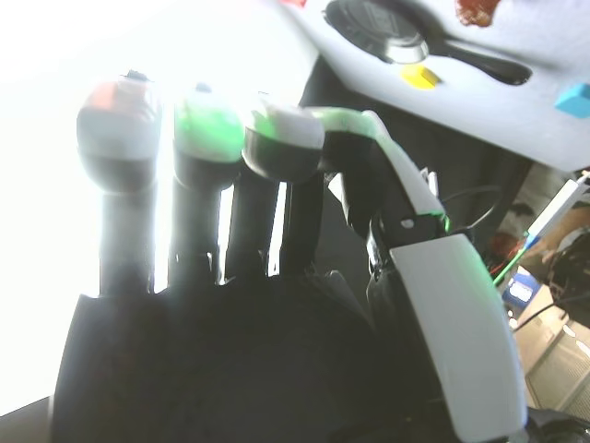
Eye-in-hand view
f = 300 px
Depth reading at the spot at <426, 39>, in mm?
360 mm
Could you estimate how far the spot at <478, 67> is from the camera, in mm?
364 mm
From the spot at <478, 67>, how far is the spot at <426, 39>, in mm?
78 mm
